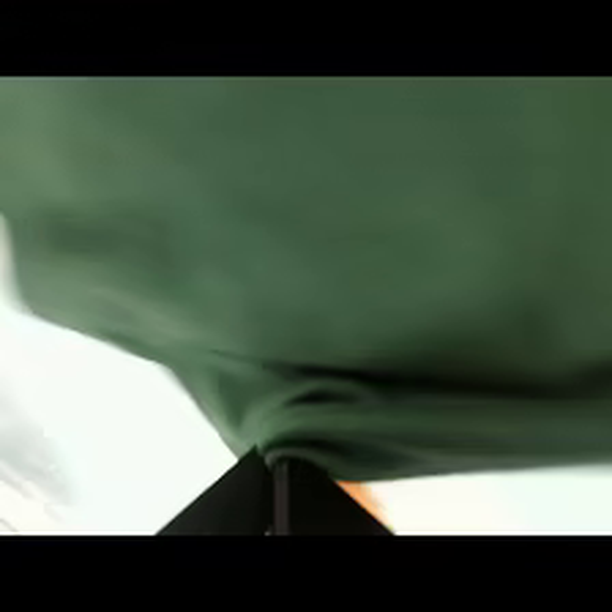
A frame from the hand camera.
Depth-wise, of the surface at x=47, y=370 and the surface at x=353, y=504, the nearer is the surface at x=353, y=504.
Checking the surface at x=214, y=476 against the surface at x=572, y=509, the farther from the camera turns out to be the surface at x=214, y=476.
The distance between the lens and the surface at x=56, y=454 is 0.391 m.
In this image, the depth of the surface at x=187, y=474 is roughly 0.281 m.
